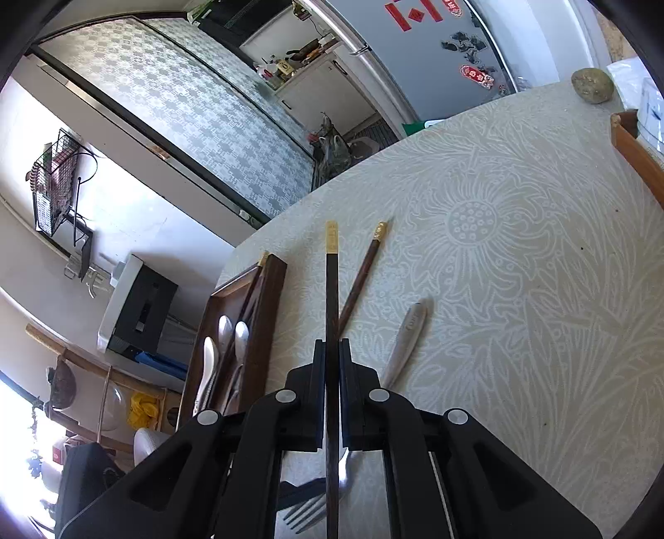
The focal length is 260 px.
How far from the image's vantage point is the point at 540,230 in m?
0.136

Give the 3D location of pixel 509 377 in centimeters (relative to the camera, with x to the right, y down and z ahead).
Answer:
(10.4, 5.7, 11.3)

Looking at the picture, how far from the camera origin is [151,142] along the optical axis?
2.128 ft

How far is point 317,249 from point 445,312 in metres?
0.185

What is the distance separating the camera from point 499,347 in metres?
0.127

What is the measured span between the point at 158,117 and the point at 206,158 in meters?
0.297

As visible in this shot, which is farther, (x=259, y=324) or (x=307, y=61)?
(x=307, y=61)

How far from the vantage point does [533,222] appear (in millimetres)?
142

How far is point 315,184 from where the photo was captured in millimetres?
1559

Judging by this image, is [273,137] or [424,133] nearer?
[424,133]

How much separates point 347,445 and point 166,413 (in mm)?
1320

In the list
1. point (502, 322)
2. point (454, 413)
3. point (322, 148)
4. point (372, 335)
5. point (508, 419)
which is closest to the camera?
point (454, 413)

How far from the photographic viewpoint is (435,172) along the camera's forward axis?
9.39 inches

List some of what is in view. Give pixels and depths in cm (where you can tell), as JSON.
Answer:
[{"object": "dark gold-tipped chopstick", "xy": [331, 290]}, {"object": "pale floral cloth", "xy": [519, 290], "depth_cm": 13.3}, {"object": "stone", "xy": [592, 85]}]

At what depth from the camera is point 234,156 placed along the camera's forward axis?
3.335ft

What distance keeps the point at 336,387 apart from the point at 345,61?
46.96 inches

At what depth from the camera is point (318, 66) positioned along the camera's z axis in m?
1.402

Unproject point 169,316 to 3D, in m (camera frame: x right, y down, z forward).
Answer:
(-0.806, 0.184, 1.082)
